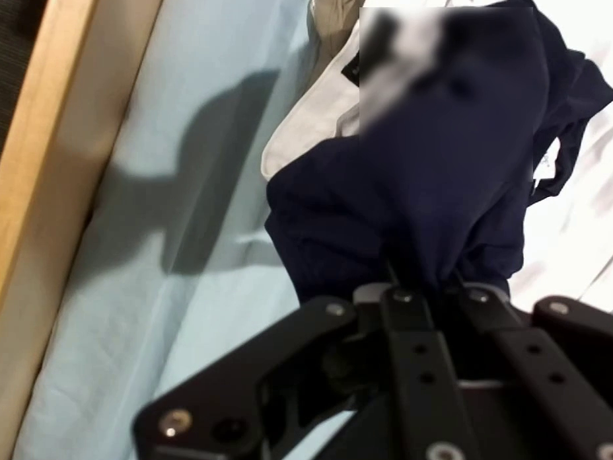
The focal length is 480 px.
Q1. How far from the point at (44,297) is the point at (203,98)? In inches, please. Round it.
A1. 7

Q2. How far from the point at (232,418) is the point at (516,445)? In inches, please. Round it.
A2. 2

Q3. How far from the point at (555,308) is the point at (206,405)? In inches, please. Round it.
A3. 3

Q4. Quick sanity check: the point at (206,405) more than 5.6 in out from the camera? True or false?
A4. false

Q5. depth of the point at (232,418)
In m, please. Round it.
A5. 0.09

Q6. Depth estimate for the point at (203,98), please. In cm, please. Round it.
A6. 37

